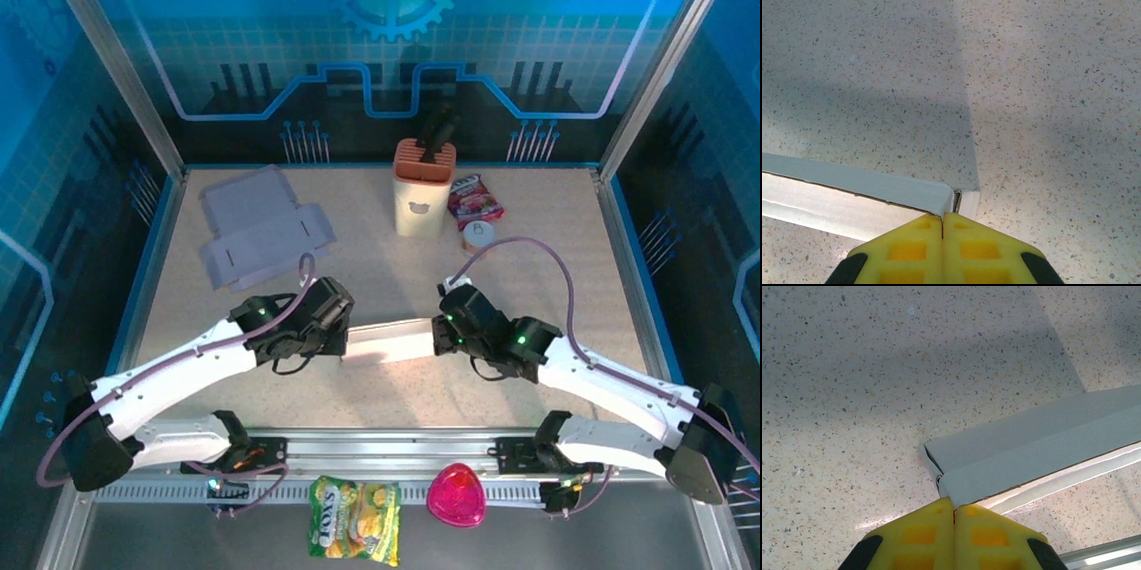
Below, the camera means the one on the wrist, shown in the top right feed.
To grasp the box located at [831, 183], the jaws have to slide left.
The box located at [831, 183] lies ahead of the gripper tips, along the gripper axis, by 2.1 cm.
